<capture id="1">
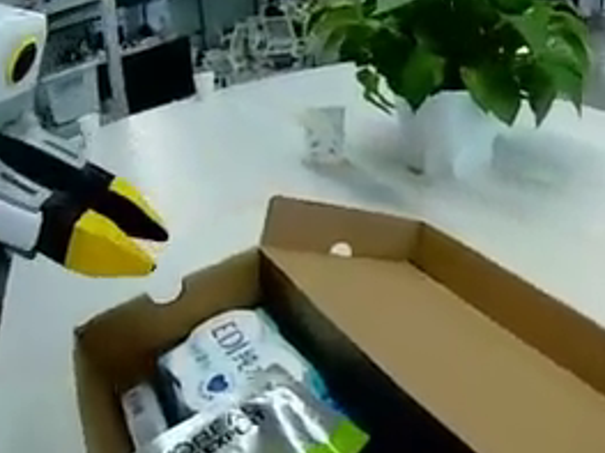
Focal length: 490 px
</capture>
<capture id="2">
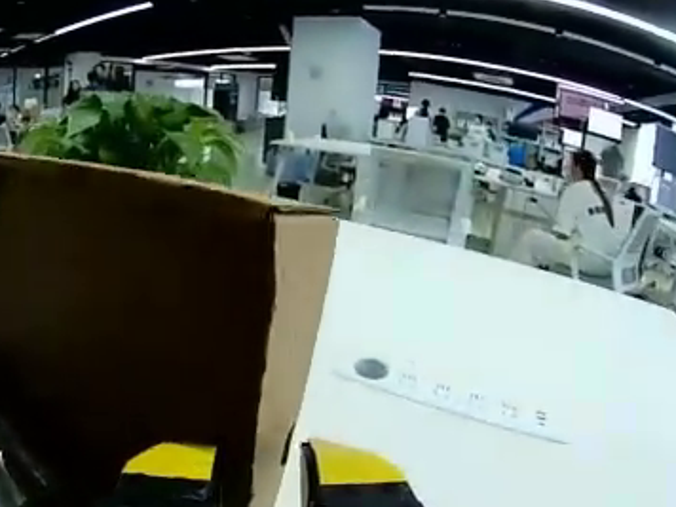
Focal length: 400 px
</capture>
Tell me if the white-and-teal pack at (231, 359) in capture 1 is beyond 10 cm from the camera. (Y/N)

Y

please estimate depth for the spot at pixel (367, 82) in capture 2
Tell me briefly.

Around 557.8 cm.

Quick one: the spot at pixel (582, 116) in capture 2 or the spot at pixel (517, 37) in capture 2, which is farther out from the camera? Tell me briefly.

I think the spot at pixel (517, 37) in capture 2.

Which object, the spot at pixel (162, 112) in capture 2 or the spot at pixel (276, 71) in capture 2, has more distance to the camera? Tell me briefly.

The spot at pixel (276, 71) in capture 2 is more distant.

